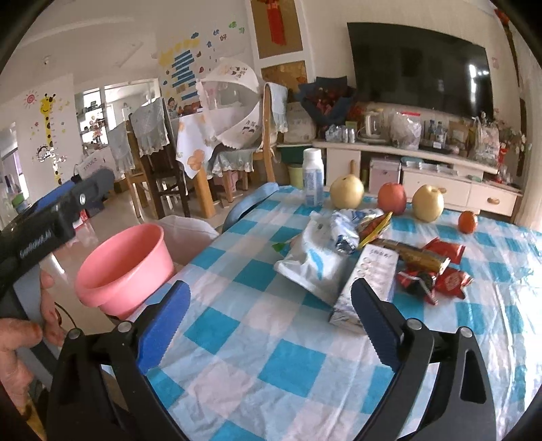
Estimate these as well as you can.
How much distance lies between the spot at pixel (160, 126) and the spot at pixel (315, 287), point to point? In centimetres, please. Leave out the unit. -> 131.3
Which sits further from the lens, the spot at pixel (155, 149) or the spot at pixel (315, 287)? -> spot at pixel (155, 149)
how about the spot at pixel (415, 263), is it farther than 32 cm from the camera -> no
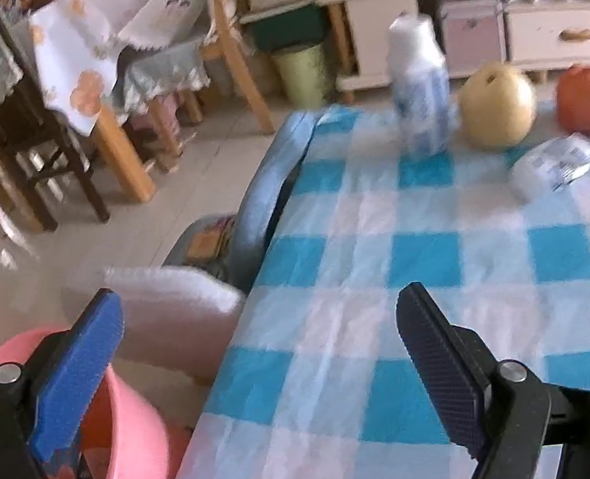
How much distance lies between the spot at pixel (11, 177) and the spot at pixel (309, 164), point to point? In centimetres, please. Leave out the unit. -> 137.7
Which sits further from the lens, the spot at pixel (136, 146) or the spot at pixel (335, 137)? -> spot at pixel (136, 146)
how about the spot at pixel (198, 29), is it farther than 70 cm from the camera -> yes
